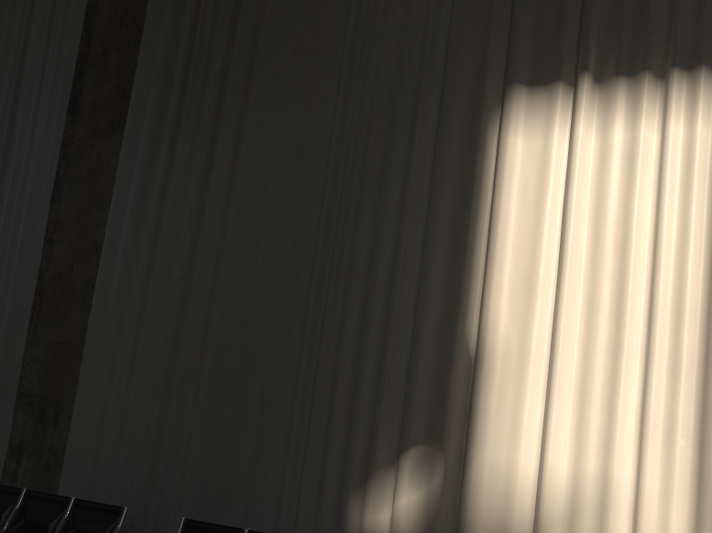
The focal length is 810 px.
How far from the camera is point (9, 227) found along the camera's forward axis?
9.12m

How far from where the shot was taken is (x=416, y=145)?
671cm

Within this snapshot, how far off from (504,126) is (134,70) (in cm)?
451

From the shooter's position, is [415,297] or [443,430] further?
[415,297]

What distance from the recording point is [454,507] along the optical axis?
19.0 ft

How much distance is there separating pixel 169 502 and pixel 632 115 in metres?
5.00

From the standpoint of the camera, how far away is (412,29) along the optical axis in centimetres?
707

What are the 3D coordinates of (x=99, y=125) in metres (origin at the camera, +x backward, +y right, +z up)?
(-9.05, -2.76, 1.51)

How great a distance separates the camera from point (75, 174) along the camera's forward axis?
9.03 m

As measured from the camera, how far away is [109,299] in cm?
806

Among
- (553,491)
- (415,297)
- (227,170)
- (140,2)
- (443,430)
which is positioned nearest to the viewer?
(553,491)

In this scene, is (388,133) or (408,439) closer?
(408,439)

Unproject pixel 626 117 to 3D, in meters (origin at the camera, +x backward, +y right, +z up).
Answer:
(-5.94, 1.98, 1.08)

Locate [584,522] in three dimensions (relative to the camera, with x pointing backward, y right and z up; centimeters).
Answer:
(-526, 155, -173)

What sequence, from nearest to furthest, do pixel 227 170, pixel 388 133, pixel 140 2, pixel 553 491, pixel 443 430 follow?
pixel 553 491 → pixel 443 430 → pixel 388 133 → pixel 227 170 → pixel 140 2

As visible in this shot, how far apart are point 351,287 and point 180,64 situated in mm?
3233

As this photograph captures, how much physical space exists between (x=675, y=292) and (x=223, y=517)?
4061 mm

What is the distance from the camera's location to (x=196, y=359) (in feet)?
23.8

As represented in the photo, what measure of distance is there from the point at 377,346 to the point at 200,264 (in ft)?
7.04

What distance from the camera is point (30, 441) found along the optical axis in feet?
27.3

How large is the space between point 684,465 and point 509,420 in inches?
48.7

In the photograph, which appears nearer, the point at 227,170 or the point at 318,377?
the point at 318,377

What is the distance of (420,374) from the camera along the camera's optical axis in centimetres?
614
